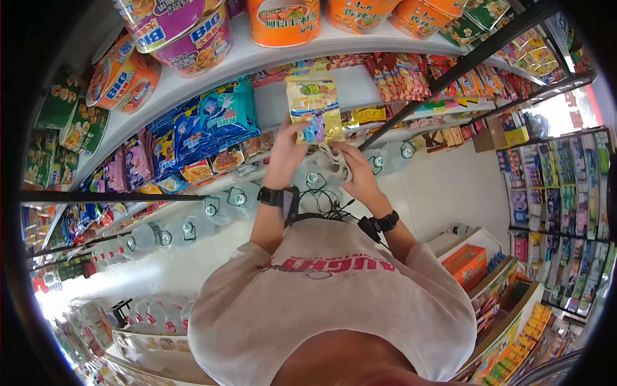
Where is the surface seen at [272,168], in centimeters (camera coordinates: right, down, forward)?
(-10.2, -6.0, 39.5)

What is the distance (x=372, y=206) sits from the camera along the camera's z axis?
434 mm

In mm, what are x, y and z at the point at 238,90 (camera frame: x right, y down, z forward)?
(-203, -260, 396)

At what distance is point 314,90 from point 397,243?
40.9 cm

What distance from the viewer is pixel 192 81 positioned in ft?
0.753

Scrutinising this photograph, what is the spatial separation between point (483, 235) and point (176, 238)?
257.4 centimetres

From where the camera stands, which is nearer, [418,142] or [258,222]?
[258,222]

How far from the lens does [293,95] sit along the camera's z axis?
15.07 inches

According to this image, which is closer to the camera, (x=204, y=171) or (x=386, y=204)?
(x=386, y=204)

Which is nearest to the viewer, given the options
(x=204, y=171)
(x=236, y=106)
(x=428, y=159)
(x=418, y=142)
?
(x=236, y=106)

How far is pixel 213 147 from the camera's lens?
0.452 m

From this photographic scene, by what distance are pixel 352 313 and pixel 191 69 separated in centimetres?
40.2

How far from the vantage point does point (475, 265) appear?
103.0 cm

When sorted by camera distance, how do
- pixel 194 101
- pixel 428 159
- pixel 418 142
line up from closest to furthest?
1. pixel 194 101
2. pixel 418 142
3. pixel 428 159

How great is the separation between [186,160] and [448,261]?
1.533 m

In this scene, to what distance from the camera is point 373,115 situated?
0.849m

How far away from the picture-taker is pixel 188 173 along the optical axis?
2.417 ft

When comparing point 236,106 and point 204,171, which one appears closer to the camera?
point 236,106

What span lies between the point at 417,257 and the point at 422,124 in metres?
1.136

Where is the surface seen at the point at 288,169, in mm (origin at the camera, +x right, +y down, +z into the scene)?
(-70, -58, 404)

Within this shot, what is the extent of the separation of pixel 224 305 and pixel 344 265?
0.194 metres

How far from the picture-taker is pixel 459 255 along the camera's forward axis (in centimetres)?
111.6

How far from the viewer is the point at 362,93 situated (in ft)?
1.873
